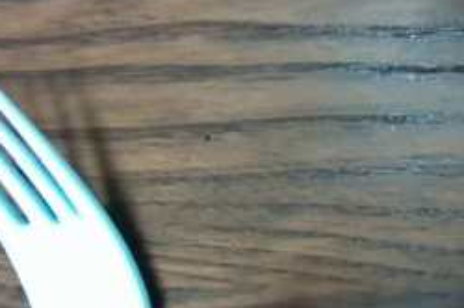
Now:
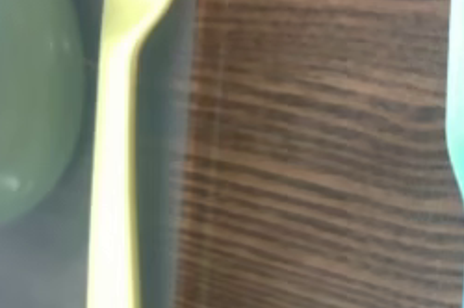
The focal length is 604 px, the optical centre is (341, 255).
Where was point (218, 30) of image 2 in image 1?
out of view
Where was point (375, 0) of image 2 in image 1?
out of view
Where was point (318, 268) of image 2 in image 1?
out of view
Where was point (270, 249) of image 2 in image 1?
out of view
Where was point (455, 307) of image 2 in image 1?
out of view
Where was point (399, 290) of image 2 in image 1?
out of view
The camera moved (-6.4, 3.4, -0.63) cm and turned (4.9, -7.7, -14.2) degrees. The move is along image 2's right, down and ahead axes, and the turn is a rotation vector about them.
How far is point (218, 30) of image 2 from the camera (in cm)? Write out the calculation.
In image 1: out of view, so can't triangulate
Depth ≈ 15.0 cm
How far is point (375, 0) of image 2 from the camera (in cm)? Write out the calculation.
In image 1: out of view, so can't triangulate
Depth ≈ 12.9 cm
